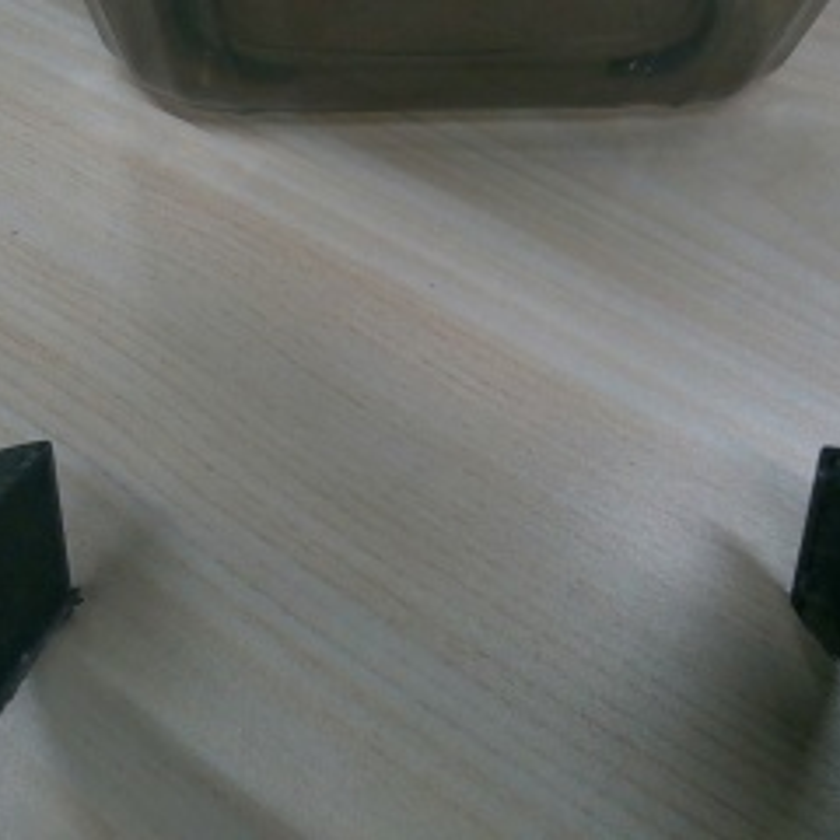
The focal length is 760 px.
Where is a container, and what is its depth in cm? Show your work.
Location: (222, 54)
Edges: (127, 56), (782, 56)
Apparent span = 782 − 127 = 655 px
True span ≈ 12.3 cm
Distance = focal length × true span ÷ apparent span = 760 × 12.3 ÷ 655 = 14.3 cm
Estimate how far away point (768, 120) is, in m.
0.138
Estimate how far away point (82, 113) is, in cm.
13.8
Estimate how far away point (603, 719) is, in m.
0.091
